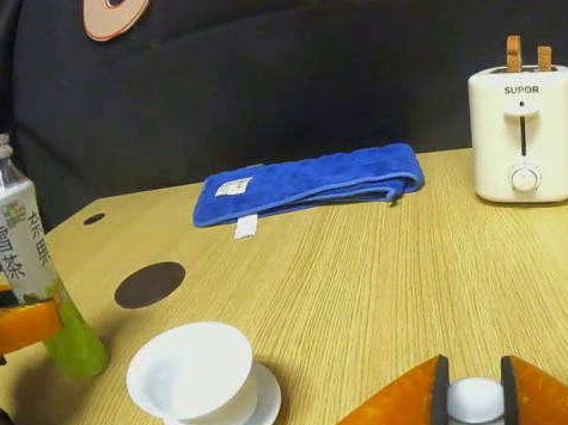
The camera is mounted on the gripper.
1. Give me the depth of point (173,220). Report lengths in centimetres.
About 61.6 centimetres
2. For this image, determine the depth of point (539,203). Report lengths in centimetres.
About 35.7 centimetres
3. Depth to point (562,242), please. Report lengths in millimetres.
About 271 millimetres
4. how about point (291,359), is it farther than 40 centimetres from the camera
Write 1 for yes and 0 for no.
0
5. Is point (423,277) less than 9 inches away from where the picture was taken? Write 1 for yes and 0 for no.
0
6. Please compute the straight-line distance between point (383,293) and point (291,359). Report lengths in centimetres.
About 10.1 centimetres
